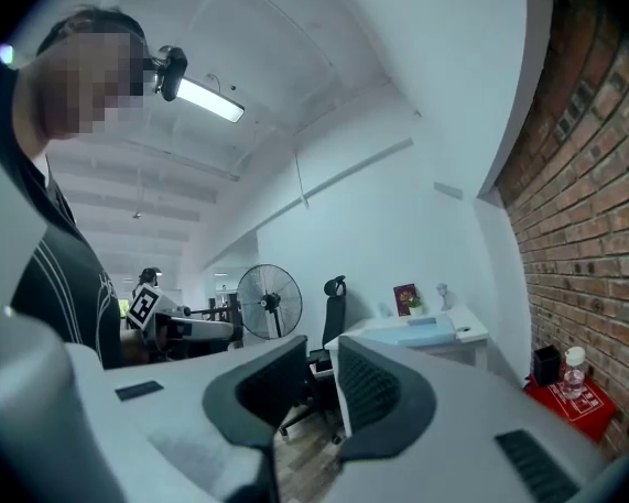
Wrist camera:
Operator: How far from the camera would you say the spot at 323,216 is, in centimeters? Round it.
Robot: 166 centimeters
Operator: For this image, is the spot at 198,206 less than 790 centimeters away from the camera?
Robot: yes
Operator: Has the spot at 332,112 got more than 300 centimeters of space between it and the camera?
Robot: no
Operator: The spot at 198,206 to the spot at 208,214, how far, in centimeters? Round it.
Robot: 34 centimeters
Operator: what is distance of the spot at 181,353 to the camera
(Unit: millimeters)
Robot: 206 millimeters
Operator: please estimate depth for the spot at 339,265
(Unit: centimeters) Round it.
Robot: 150 centimeters
